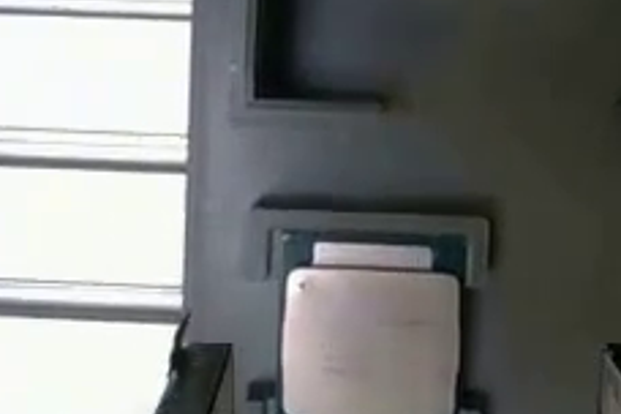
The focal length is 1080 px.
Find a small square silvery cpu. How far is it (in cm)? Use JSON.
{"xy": [371, 336], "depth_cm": 25.8}
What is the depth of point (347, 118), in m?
0.270
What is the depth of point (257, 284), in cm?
26.9
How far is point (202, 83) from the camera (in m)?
0.271
